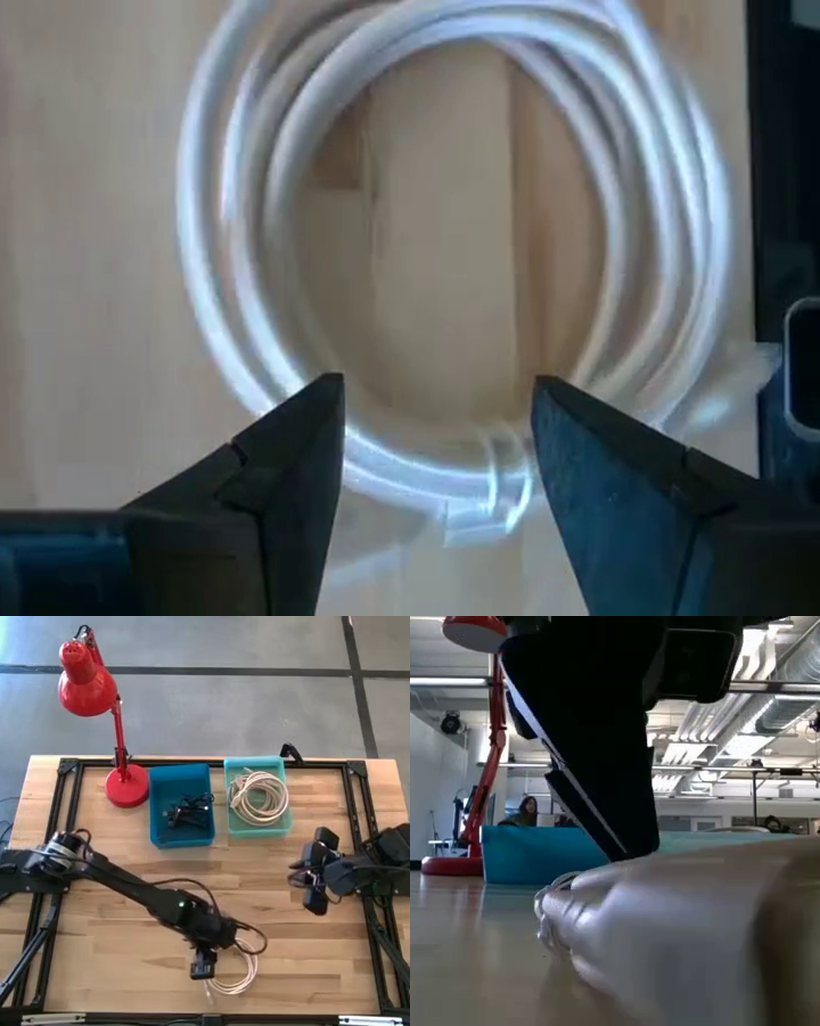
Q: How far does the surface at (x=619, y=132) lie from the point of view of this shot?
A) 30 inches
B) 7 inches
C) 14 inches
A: B
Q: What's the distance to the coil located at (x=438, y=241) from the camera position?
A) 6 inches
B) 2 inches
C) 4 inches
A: A
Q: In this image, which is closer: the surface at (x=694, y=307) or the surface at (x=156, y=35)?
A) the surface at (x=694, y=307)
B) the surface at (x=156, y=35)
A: B
